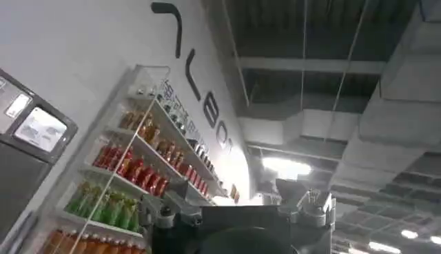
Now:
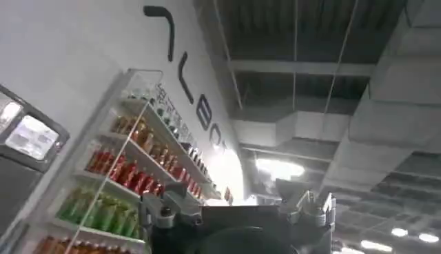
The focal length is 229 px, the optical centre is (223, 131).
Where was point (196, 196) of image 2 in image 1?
[202, 193]
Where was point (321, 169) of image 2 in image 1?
[329, 168]
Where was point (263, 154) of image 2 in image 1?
[270, 153]
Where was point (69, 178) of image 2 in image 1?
[77, 172]
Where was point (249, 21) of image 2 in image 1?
[257, 17]
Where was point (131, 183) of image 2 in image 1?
[139, 179]
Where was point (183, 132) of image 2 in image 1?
[190, 129]
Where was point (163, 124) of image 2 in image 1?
[170, 121]
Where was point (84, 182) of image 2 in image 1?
[92, 177]
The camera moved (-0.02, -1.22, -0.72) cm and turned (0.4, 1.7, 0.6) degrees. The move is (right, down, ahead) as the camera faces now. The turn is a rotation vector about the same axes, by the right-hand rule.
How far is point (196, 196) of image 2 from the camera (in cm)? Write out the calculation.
Same point in image 1: (202, 193)
Lens distortion: small
Corrected for the turn = (202, 193) rotated by (-0.4, -1.7, -0.6) degrees = (196, 195)
Parallax in y = 195 - 196 = -1 px, too small to triangulate
Estimated depth ≈ 318.6 cm
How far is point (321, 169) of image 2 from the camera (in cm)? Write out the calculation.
Same point in image 1: (329, 168)
Lens distortion: small
Corrected for the turn = (329, 168) rotated by (-0.4, -1.7, -0.6) degrees = (321, 168)
Parallax in y = 168 - 169 = -1 px, too small to triangulate
Estimated depth ≈ 640.6 cm
